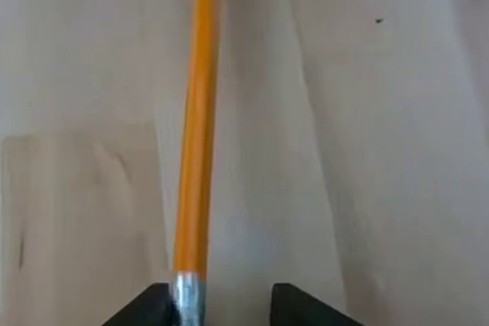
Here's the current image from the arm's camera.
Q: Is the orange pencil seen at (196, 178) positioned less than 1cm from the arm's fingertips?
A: No
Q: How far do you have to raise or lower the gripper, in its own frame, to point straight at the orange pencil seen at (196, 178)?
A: 3.0cm up
